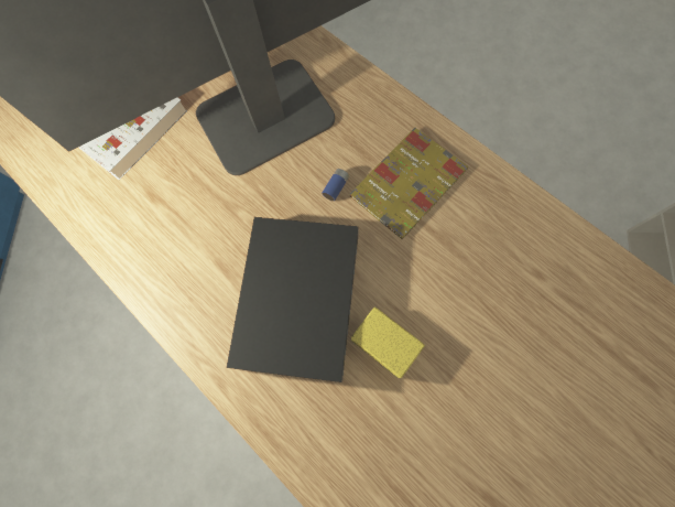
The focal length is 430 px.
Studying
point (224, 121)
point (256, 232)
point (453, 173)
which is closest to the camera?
point (256, 232)

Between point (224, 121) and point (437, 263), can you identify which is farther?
point (224, 121)

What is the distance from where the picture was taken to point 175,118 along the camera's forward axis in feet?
2.565

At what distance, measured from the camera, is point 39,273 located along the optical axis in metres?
1.692

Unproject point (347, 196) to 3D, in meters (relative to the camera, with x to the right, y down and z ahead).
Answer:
(0.017, -0.096, 0.728)

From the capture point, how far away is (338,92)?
79.0cm

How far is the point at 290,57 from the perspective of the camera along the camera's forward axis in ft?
2.685

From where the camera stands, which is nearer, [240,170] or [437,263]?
[437,263]

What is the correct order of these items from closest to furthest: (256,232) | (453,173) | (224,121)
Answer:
(256,232) → (453,173) → (224,121)

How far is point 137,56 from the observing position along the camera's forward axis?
54.2 cm

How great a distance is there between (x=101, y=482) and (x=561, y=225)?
1626mm

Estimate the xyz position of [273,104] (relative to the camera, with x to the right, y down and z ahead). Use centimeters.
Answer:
(-10.7, -25.0, 71.6)

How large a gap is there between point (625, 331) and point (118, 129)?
890mm

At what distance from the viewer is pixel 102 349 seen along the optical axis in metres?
1.591

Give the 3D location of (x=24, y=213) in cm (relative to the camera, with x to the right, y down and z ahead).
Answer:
(-130.9, -16.8, 177.4)

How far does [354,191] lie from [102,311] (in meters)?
1.346

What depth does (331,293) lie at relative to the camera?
24.83 inches

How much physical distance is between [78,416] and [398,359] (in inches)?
56.49

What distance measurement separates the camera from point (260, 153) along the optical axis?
0.749m

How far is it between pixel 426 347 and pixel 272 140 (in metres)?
0.437

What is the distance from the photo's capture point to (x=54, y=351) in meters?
1.598

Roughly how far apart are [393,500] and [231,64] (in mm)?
647
